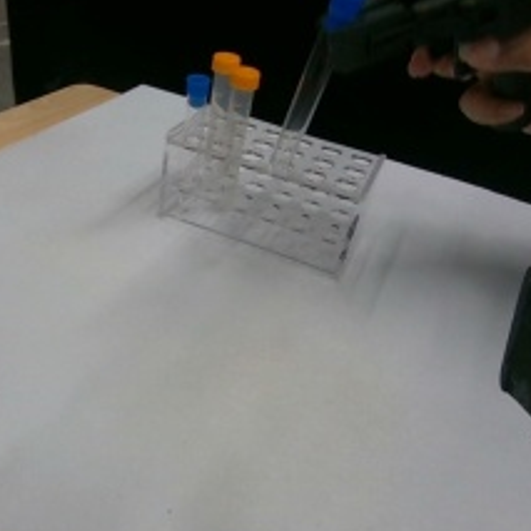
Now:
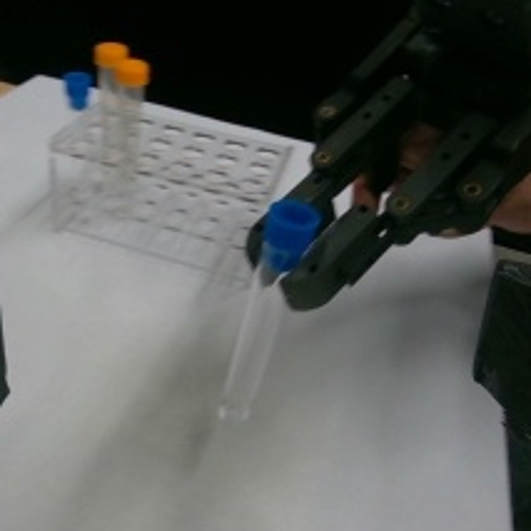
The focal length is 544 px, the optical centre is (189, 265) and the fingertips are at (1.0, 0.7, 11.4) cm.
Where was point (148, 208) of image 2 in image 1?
[247, 199]
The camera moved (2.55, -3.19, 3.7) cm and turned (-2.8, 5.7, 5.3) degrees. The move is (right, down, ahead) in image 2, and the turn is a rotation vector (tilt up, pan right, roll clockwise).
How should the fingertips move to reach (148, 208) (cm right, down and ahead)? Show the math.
Same point in image 1: (247, 199)
Lens distortion: small
With the camera's turn undone = (247, 199) rotated by (2.8, -5.7, -5.3) degrees = (185, 170)
Parallax in y = 170 - 208 = -38 px
Pixels from centre = 170 - 265 = -95 px
Depth = (focal length · move down - pixels from centre · move ahead) / parallax = (544 · (-3.19) - (-95) · 3.7) / (-38) = (-1735.36 - (-351.5)) / (-38) = -1383.86 / (-38) = 36.4 cm
Right of the camera = (x - centre x) · depth / focal length = (148 - 189) · 36.4 / 544 = -2.7 cm
Down from the camera = (y - centre y) · depth / focal length = (208 - 265) · 36.4 / 544 = -3.8 cm
Offset = (right, down, depth) - fingertips = (-2.7, -3.8, 36.4) - (1.0, 0.7, 11.4) = (-3.7, -4.5, 25.0) cm
Between the fingers? no
